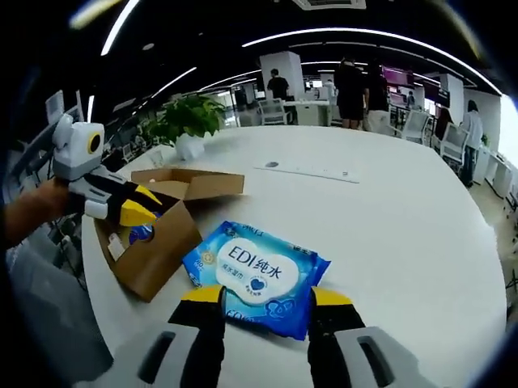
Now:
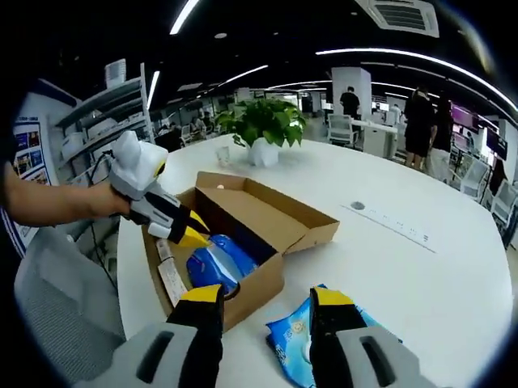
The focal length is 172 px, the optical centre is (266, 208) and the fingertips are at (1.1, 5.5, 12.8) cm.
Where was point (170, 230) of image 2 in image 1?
[107, 206]
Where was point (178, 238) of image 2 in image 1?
[118, 214]
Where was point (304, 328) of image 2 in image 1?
[215, 259]
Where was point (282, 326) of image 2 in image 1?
[191, 256]
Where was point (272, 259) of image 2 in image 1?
[176, 206]
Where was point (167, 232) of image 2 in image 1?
[105, 208]
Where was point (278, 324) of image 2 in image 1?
[188, 255]
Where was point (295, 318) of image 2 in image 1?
[202, 248]
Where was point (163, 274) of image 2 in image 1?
[111, 248]
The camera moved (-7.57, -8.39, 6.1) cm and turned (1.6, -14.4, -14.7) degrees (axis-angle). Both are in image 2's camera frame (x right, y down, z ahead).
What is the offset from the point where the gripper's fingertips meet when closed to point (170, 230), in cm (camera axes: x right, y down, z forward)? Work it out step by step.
In image 1: (107, 206)
Lens distortion: too large to triangulate
Estimated depth ~ 20.6 cm
Right of the camera ~ -13.1 cm
Down from the camera ~ 3.1 cm
From the fingertips = (right, down, depth) - fingertips = (-13.1, 3.1, 20.6) - (1.1, 5.5, 12.8) = (-14.2, -2.4, 7.8) cm
If I closed now, would that point be between the fingertips? no
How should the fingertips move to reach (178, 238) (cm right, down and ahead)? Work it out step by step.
In image 1: (118, 214)
Lens distortion: too large to triangulate
Estimated depth ~ 21.9 cm
Right of the camera ~ -12.6 cm
Down from the camera ~ 4.4 cm
From the fingertips = (right, down, depth) - fingertips = (-12.6, 4.4, 21.9) - (1.1, 5.5, 12.8) = (-13.7, -1.1, 9.1) cm
If I closed now, would that point be between the fingertips? no
